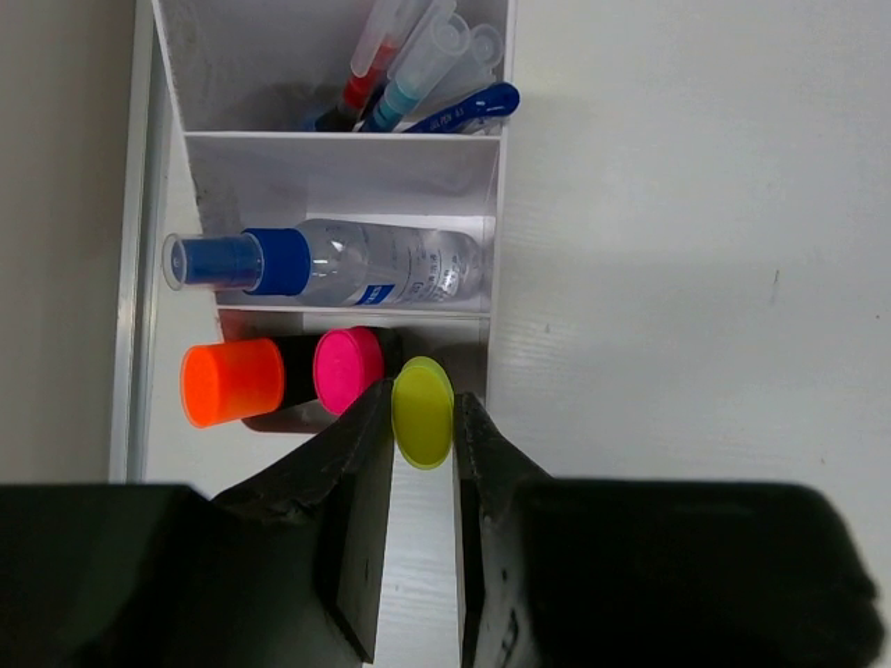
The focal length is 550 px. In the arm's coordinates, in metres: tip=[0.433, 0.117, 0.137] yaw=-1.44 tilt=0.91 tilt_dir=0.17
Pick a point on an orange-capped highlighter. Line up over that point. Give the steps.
Orange-capped highlighter: at (237, 379)
Spot straight below the gripper: (423, 400)
Error right in the picture ~ -0.062 m
Error up in the picture ~ 0.003 m
Picture right, in the arm's axes = (cos(yaw), sin(yaw)) = (cos(-1.44), sin(-1.44)) = (0.130, -0.991)
Picture up, in the arm's axes = (-sin(yaw), cos(yaw)) = (0.991, 0.130)
Move = error right * picture right + error up * picture up = -0.062 * (0.130, -0.991) + 0.003 * (0.991, 0.130) = (-0.005, 0.062) m
New position = tip + move = (0.433, 0.117) + (-0.005, 0.062) = (0.428, 0.179) m
Length of the move = sqrt((-0.005)**2 + 0.062**2) = 0.062 m
Lined up to begin with (within 0.02 m)? 0.062 >= 0.02, so no
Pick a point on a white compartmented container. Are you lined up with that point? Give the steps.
White compartmented container: at (255, 66)
Spot straight below the gripper: (423, 400)
Error right in the picture ~ -0.064 m
Error up in the picture ~ 0.113 m
Picture right, in the arm's axes = (cos(yaw), sin(yaw)) = (cos(-1.44), sin(-1.44)) = (0.130, -0.991)
Picture up, in the arm's axes = (-sin(yaw), cos(yaw)) = (0.991, 0.130)
Move = error right * picture right + error up * picture up = -0.064 * (0.130, -0.991) + 0.113 * (0.991, 0.130) = (0.104, 0.078) m
New position = tip + move = (0.433, 0.117) + (0.104, 0.078) = (0.537, 0.195) m
Length of the move = sqrt(0.104**2 + 0.078**2) = 0.130 m
Lined up (within 0.02 m)? 0.130 >= 0.02, so no
